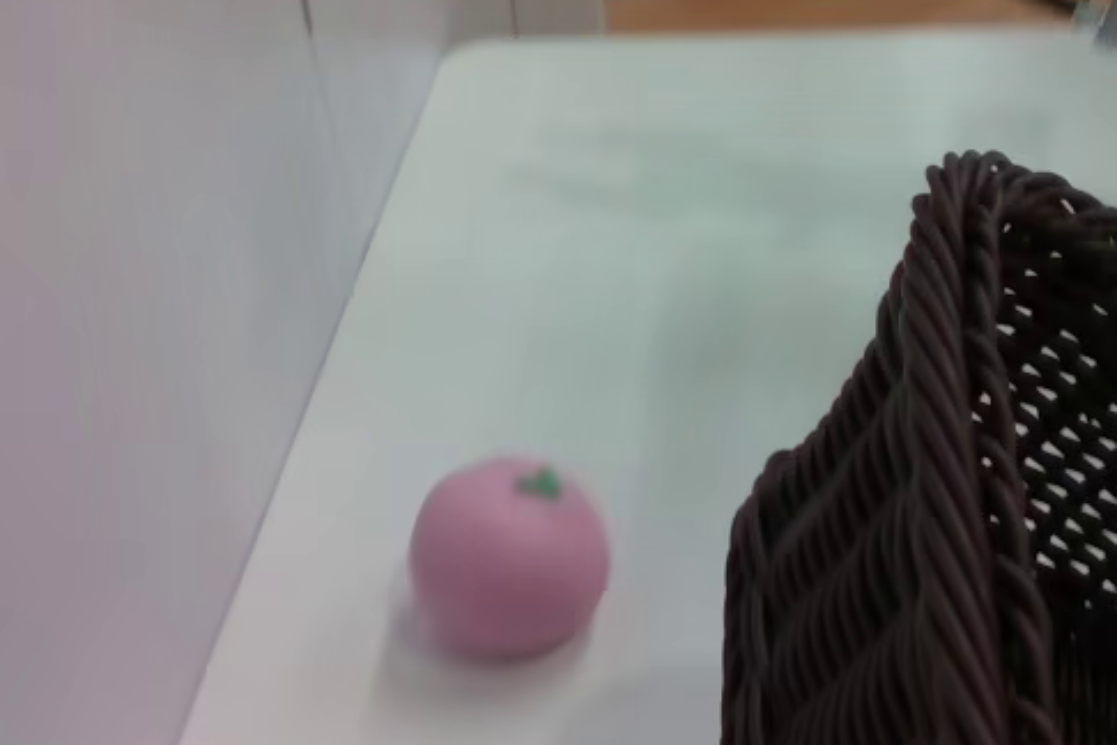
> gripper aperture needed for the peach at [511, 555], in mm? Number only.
63
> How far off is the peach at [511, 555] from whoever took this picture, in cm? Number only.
43.2
